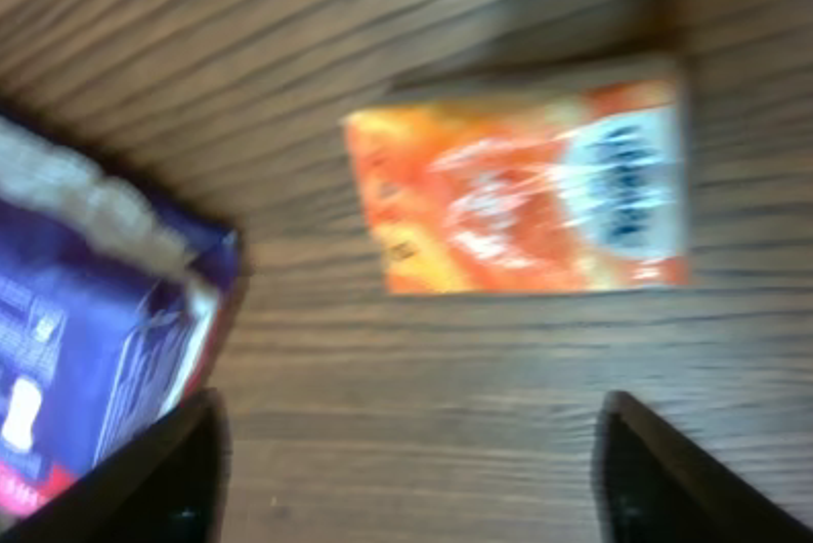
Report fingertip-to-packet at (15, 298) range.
5 inches
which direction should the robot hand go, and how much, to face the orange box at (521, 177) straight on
right by 1 inch; up by 0 inches
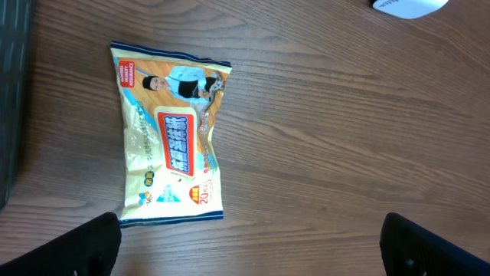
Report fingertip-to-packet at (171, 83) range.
9 inches
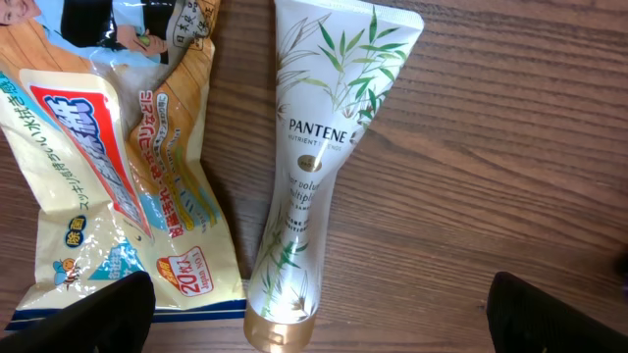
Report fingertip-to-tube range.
5 inches
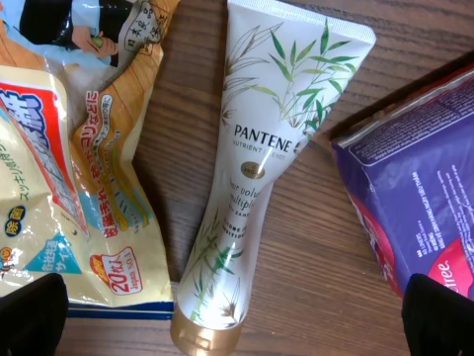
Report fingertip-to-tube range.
5 inches
